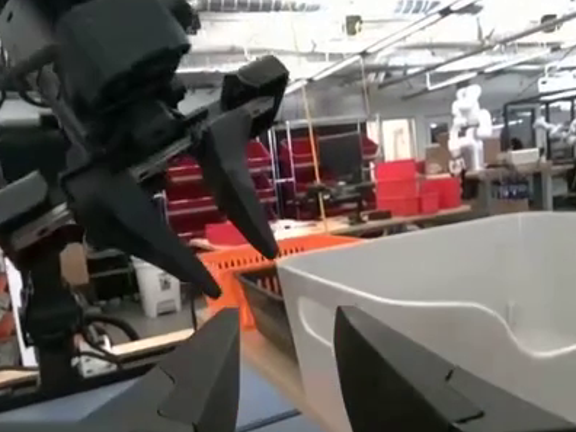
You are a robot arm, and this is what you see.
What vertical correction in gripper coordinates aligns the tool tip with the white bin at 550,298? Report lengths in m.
0.084 meters down

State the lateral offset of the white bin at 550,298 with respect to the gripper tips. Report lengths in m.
0.190 meters to the right

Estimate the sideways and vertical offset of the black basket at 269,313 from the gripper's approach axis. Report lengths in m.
0.009 meters to the right / 0.105 meters down

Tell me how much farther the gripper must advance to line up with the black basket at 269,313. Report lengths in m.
around 0.195 meters

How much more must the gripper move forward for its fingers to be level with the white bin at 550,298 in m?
around 0.175 meters

